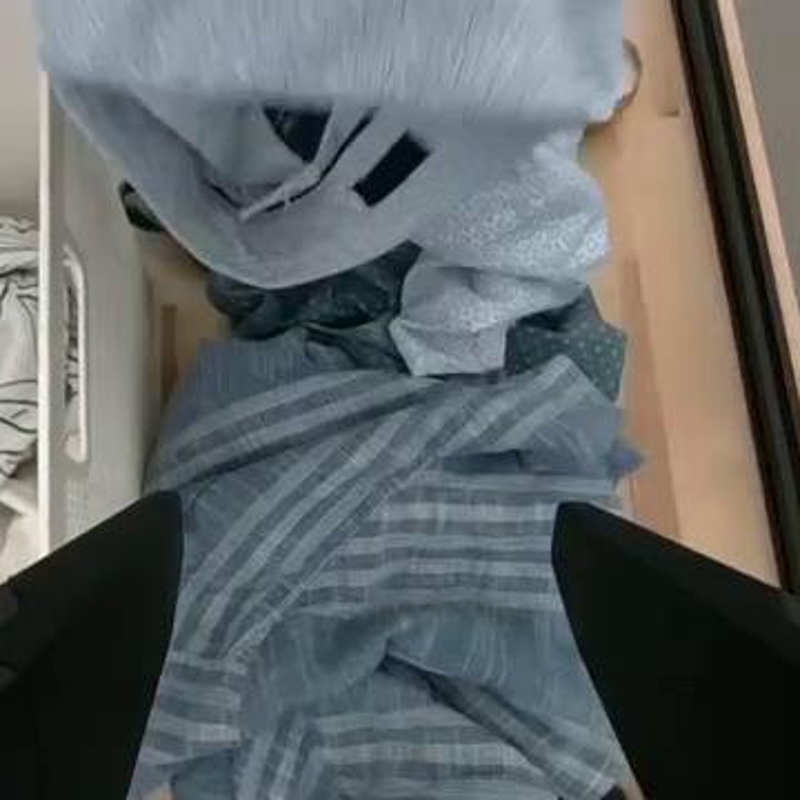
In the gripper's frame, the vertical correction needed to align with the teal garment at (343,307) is 32 millimeters down.
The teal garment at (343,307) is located 289 millimeters from the end effector's fingertips.
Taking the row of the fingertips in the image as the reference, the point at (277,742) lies below it.
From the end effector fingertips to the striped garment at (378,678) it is 264 millimeters.
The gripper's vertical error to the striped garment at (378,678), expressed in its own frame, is 190 millimeters down.
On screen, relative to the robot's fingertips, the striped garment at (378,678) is lower.
